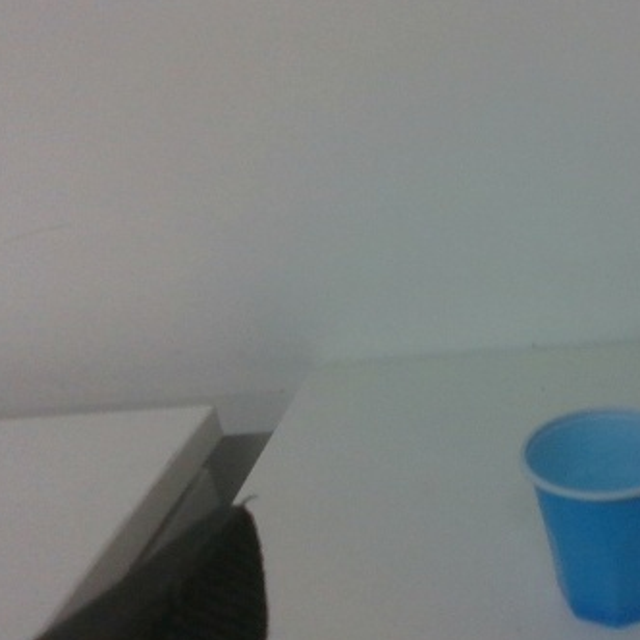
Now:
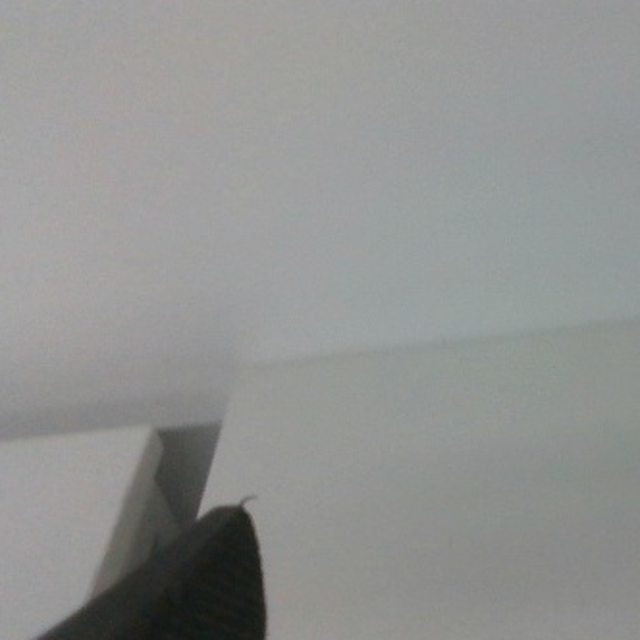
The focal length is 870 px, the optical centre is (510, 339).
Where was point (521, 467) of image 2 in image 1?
hidden
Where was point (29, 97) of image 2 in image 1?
[131, 29]
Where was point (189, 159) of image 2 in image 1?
[280, 104]
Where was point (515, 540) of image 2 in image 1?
hidden
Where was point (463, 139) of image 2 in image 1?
[563, 93]
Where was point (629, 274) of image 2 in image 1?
out of view
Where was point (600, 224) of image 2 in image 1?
out of view
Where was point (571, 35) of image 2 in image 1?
out of view
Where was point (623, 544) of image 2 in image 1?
out of view
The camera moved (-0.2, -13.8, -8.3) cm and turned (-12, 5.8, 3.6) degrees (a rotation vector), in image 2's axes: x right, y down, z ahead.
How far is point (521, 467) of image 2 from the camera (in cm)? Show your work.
Same point in image 1: hidden, so can't triangulate
Depth ≈ 59.4 cm
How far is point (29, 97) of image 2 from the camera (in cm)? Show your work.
Same point in image 1: (131, 29)
Lens distortion: small
Without the rotation = (131, 29) rotated by (12, -5.8, -3.6) degrees = (-56, -189)
Parallax in y = -189 - 97 = -286 px
Pixels from centre = -189 - 339 = -528 px
Depth = (focal length · move down - pixels from centre · move ahead) / parallax = (870 · (-13.8) - (-528) · (-8.3)) / (-286) = (-12006 - 4382.4) / (-286) = -16388.4 / (-286) = 57.3 cm
